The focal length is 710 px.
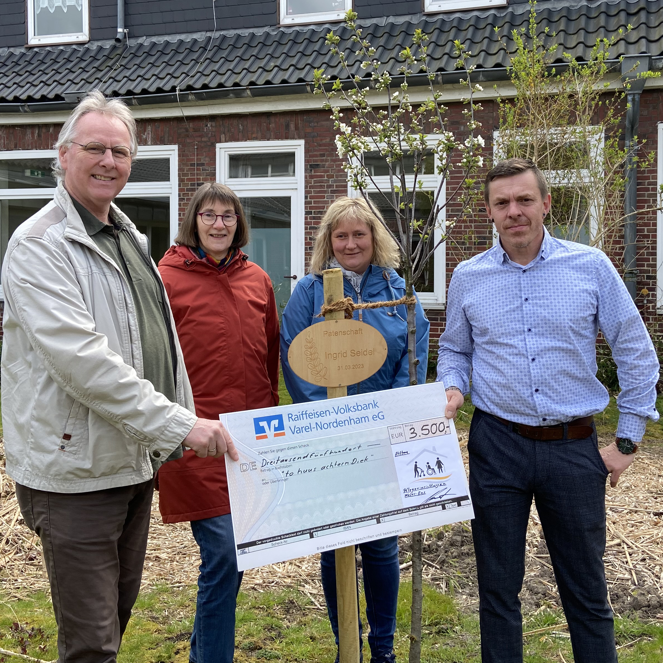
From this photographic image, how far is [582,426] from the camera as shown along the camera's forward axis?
2571mm

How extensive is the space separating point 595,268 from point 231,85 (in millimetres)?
7898

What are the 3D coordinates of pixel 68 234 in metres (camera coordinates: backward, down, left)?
(-2.22, -0.30, 0.82)

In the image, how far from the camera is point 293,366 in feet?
8.27

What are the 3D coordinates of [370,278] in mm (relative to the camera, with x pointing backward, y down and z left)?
(-3106, -230, -169)

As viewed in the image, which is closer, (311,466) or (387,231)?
(311,466)

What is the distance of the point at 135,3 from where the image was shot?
1121cm

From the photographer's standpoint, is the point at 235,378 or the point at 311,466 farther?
the point at 235,378

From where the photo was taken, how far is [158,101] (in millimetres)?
9905

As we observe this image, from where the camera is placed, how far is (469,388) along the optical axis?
2813 mm

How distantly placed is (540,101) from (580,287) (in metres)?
5.16

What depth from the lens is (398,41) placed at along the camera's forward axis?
953cm

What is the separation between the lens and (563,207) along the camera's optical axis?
7.40 meters

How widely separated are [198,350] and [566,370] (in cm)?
141

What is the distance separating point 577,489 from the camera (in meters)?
2.55

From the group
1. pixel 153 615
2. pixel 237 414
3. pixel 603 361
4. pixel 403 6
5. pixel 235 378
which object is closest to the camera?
pixel 237 414

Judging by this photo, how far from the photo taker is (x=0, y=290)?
10.9 metres

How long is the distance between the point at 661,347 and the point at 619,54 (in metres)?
3.47

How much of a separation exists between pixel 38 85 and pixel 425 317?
31.3ft

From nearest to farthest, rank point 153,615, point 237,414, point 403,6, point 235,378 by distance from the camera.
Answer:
point 237,414 < point 235,378 < point 153,615 < point 403,6

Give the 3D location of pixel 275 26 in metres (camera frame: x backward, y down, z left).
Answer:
(-10.56, -4.53, 0.83)

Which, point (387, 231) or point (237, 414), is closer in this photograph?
point (237, 414)

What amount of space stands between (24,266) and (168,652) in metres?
2.04
